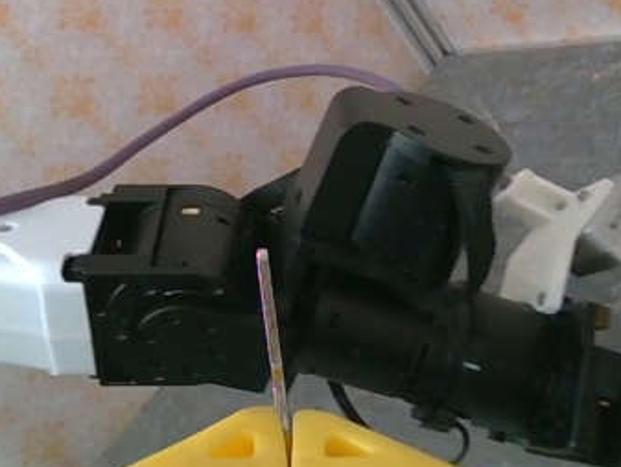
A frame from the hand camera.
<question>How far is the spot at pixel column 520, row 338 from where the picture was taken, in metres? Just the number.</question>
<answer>0.303</answer>
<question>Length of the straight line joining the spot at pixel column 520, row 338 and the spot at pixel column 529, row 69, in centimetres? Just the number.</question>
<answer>55.4</answer>
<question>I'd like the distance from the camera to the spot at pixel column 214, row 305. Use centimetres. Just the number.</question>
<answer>27.0</answer>
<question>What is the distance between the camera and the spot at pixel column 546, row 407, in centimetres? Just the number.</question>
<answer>30.3</answer>
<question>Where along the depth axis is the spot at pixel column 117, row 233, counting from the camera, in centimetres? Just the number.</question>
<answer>29.4</answer>
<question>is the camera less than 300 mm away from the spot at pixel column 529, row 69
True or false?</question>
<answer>false</answer>
